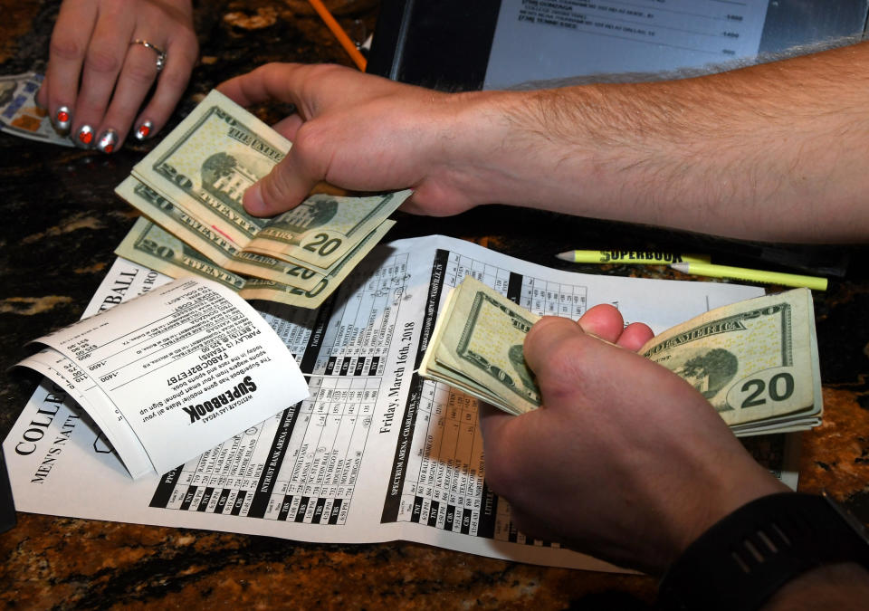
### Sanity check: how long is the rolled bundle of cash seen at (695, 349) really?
close to 14.1 cm

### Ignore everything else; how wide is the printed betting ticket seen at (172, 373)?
Just about 7.0 cm.

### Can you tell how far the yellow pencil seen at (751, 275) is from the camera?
I'd say 47.9 cm.

